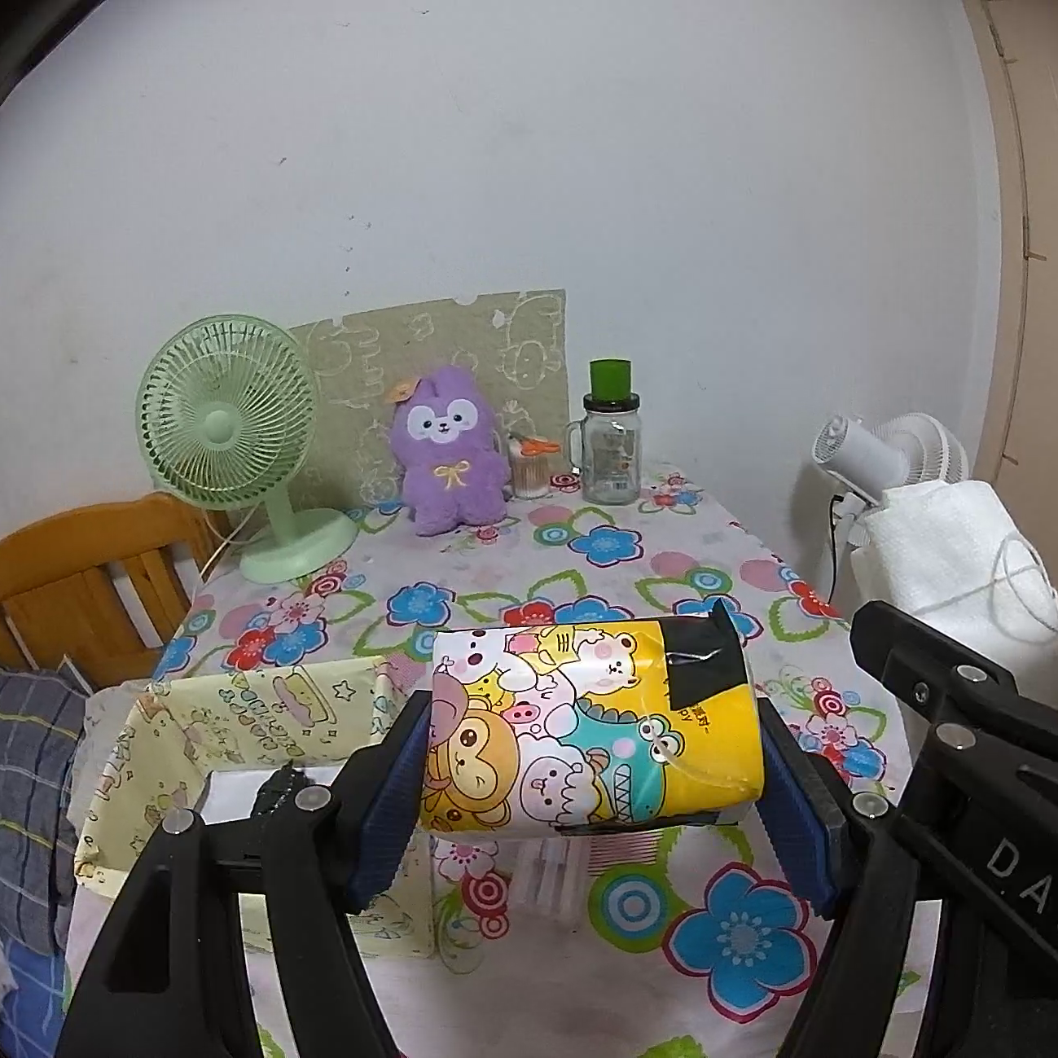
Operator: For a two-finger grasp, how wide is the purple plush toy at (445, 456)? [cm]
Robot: 14.6 cm
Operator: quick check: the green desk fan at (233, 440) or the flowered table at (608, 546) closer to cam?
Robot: the green desk fan
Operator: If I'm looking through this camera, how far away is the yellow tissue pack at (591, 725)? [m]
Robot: 0.099 m
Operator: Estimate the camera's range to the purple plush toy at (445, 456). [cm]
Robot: 59.2 cm
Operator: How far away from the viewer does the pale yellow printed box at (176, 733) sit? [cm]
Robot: 25.2 cm
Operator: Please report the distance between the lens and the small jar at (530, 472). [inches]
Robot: 26.7 in
